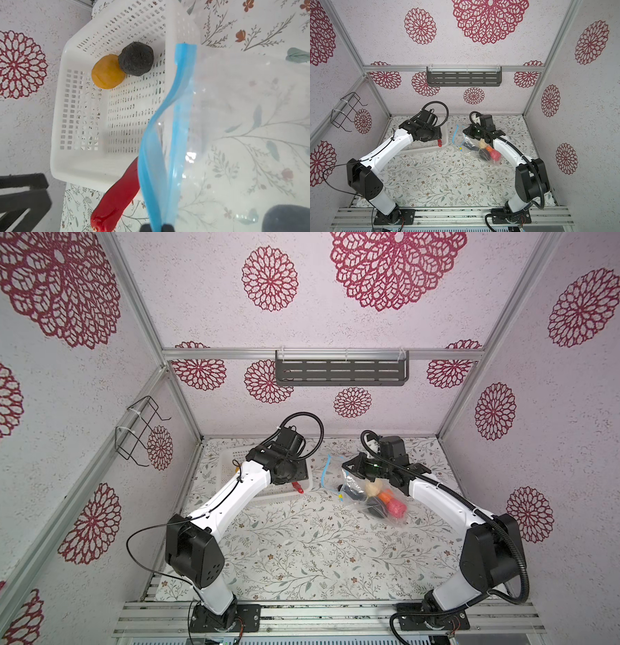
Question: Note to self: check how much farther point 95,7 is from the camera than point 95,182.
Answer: 34.8 centimeters, approximately.

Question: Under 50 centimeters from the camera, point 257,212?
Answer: Yes

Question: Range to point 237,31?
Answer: I'd say 31.8 centimeters.

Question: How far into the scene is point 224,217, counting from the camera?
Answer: 28.8 centimeters or so.

